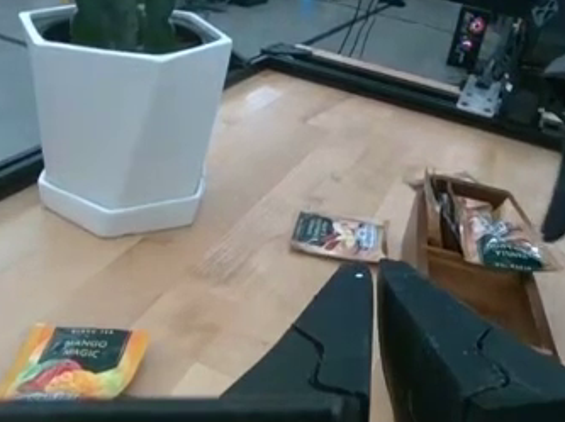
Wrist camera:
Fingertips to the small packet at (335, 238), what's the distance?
Straight-line range from the fingertips to the small packet at (335, 238): 13.2in.
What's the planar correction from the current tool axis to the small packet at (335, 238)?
To line the gripper up with the small packet at (335, 238) in its own frame, it should move 0.1in to the right and 5.6in down.
